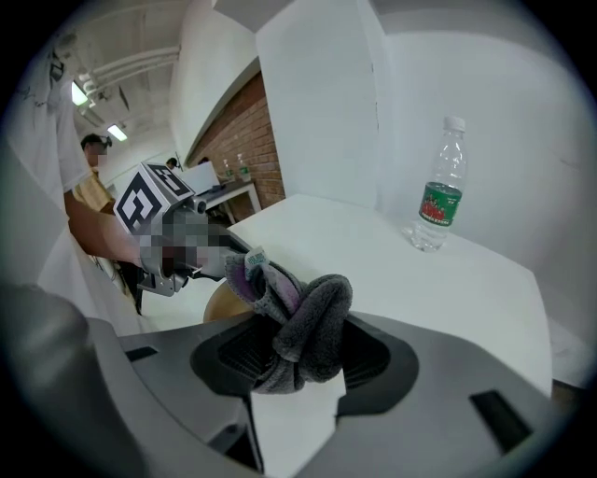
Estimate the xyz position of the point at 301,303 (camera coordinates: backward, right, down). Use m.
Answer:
(-0.090, -0.001, 0.043)

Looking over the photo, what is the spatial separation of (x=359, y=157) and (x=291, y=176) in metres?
0.288

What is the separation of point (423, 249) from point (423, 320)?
134 millimetres

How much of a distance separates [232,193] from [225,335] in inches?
46.30

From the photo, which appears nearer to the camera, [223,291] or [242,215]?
[223,291]

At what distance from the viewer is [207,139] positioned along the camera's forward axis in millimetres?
1344

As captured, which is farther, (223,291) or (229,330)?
(223,291)

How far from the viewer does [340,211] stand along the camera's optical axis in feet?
1.248

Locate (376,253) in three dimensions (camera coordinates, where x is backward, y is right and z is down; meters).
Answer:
(-0.235, 0.132, 0.025)

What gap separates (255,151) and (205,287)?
3.222 ft

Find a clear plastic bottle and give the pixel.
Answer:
[438,191]

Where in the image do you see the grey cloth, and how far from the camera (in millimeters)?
(308,322), 81 millimeters

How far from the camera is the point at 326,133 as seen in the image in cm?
33.3

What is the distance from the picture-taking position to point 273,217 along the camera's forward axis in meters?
0.415

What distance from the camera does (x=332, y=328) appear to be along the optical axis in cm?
8.1

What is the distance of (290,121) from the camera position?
0.383 m

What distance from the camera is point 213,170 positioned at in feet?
3.477

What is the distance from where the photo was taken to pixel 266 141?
2.483 feet

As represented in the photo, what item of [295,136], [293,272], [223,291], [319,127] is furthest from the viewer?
[295,136]
